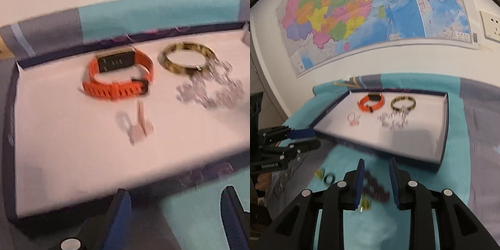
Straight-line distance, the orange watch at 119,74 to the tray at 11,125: 12.6 centimetres.
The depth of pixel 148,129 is 22.1 centimetres.
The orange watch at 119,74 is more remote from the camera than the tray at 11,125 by 7.1 centimetres.
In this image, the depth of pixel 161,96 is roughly 25.0 centimetres.
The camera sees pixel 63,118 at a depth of 23.8 centimetres.
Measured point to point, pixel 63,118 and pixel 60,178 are 6.4 centimetres apart.
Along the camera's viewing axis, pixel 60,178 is 19.3 centimetres out.
